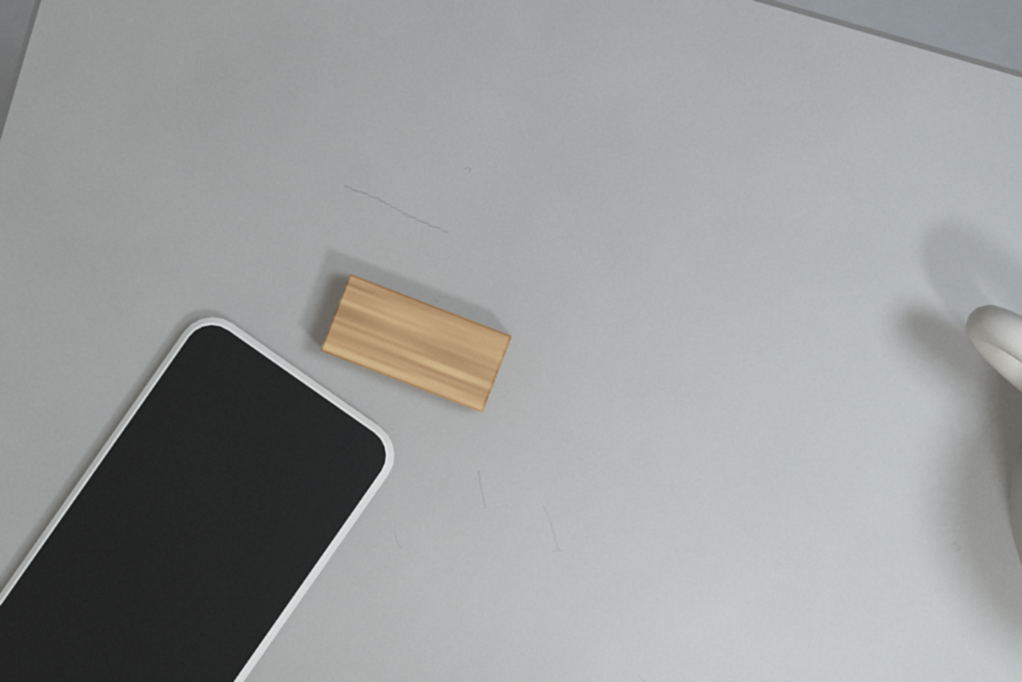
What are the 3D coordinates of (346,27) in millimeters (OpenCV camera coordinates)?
(-45, -87, 729)

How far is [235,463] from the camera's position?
71.9 centimetres

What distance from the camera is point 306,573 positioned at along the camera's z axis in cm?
71.9

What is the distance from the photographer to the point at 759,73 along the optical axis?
2.391 feet

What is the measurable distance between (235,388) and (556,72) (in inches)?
4.88

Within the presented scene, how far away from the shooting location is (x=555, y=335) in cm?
72.8

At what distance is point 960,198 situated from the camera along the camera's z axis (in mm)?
728

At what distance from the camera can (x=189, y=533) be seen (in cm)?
71.9

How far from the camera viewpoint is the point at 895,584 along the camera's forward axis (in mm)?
727

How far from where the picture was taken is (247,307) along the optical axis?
728 mm

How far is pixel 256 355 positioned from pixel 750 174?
144mm

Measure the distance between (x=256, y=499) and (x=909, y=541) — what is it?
0.18m

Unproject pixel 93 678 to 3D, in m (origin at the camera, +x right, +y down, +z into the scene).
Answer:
(-0.114, 0.092, 0.718)

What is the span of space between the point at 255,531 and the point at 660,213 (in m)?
0.14

